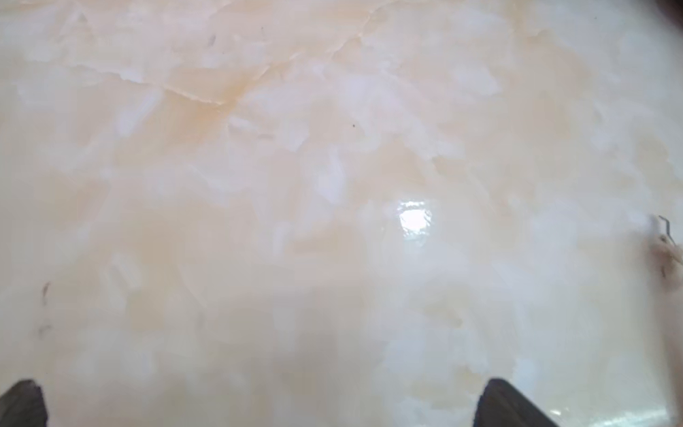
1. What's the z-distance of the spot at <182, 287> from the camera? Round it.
15 cm.
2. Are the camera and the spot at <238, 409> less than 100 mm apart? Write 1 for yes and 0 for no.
0
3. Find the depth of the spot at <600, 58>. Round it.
22 cm.
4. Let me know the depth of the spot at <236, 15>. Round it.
20 cm.
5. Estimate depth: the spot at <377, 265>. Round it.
16 cm.
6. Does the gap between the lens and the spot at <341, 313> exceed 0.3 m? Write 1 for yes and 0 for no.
0
